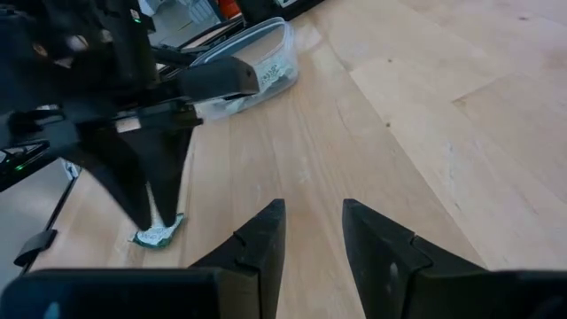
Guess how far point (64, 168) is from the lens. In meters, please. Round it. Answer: It's 0.46 m away.
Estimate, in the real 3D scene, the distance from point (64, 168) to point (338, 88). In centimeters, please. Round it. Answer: I'd say 46 cm.
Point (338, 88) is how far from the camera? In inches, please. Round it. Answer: Roughly 11 in.
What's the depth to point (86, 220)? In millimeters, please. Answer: Somewhere near 347 mm.
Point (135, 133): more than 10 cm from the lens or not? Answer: yes
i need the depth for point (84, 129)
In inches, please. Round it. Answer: I'd say 7 in.
